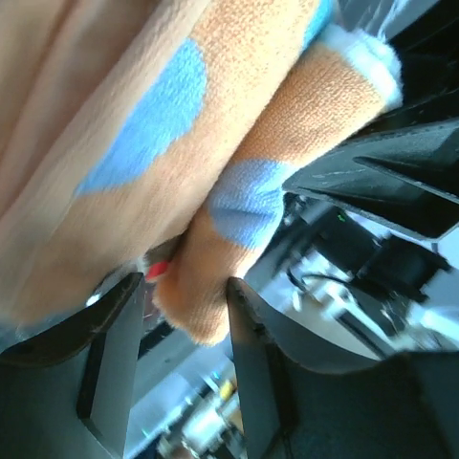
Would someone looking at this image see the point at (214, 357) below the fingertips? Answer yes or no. Yes.
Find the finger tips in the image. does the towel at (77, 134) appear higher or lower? Higher.
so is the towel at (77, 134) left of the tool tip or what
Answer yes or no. Yes.
